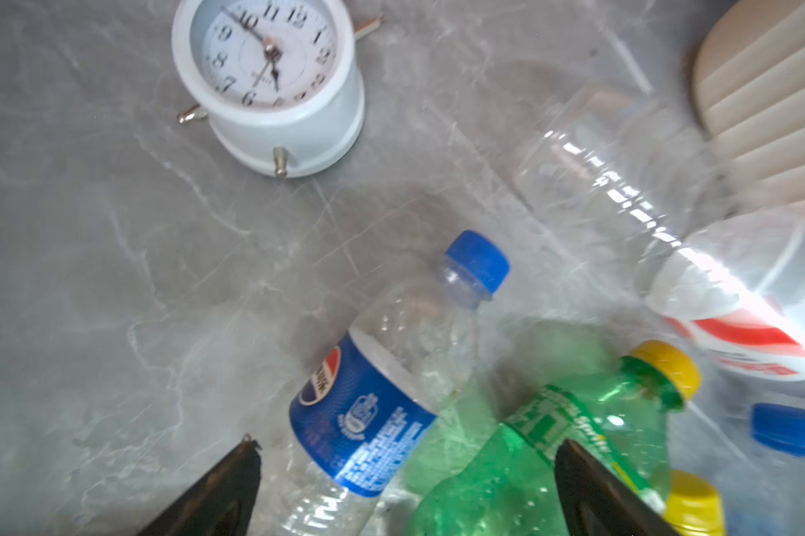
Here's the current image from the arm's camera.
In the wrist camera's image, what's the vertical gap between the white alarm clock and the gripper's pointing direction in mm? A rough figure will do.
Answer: 108 mm up.
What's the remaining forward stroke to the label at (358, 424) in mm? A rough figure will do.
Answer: 27 mm.
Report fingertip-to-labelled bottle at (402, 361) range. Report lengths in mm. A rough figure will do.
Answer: 43 mm.
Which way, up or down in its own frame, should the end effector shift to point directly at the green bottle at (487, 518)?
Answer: Down.
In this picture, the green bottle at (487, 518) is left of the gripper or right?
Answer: Right.
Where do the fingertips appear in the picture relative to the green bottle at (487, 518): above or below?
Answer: Above.
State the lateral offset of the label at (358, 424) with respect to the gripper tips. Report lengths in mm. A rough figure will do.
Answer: 19 mm left.
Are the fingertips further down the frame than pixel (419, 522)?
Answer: No.
